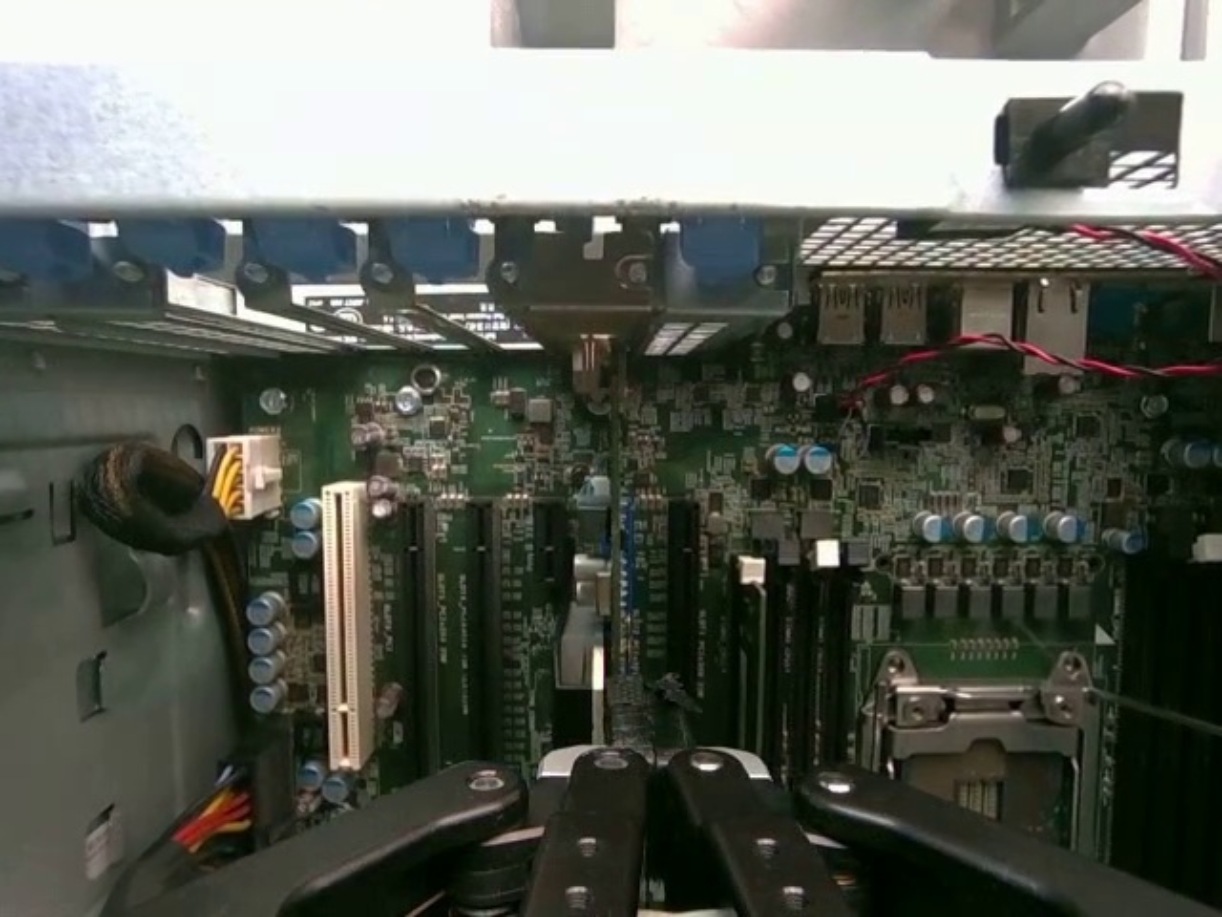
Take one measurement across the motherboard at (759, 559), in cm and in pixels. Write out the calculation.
Real span ≈ 27.3 cm
Edge pixels: (249, 537), (1123, 575)
Span in the image = √((1123 - 249)² + (575 - 537)²) = 875 px
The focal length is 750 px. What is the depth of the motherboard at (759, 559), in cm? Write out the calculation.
Distance = focal length · real span / span in the image = 750 · 27.3 / 875 = 23.4 cm
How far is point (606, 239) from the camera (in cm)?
11.5
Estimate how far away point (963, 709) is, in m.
0.233
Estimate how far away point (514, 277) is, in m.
0.116
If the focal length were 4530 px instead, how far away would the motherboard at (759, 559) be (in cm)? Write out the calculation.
Distance = focal length · real span / span in the image = 4530 · 27.3 / 875 = 141.3 cm
